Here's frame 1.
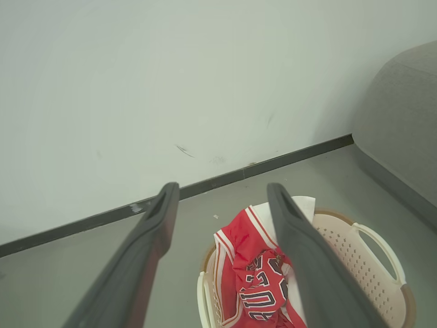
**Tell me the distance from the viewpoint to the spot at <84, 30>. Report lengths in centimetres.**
40.3

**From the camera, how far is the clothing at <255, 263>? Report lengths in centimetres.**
40.5

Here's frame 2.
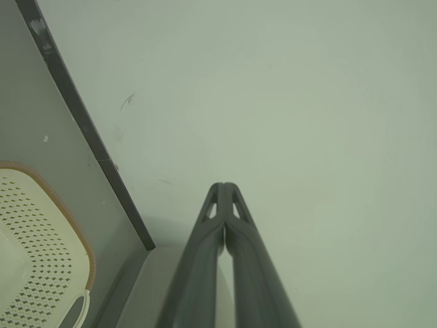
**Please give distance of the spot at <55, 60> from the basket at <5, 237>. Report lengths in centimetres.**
40.0

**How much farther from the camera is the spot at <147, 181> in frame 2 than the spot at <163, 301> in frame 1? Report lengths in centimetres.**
21.1

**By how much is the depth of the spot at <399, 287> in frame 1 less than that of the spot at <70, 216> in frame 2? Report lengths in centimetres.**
10.5

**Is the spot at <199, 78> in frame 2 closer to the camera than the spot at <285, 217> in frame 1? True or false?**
false

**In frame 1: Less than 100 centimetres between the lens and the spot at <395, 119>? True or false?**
true

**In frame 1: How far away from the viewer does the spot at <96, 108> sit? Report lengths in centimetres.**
49.5

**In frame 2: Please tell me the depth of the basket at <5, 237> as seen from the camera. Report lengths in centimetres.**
40.7

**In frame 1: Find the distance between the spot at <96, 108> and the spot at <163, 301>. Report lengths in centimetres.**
44.6

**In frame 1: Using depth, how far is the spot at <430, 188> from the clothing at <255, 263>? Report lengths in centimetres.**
36.9

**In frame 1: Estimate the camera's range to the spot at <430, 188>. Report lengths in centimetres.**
40.3

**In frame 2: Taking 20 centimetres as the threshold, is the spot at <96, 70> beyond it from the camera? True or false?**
true

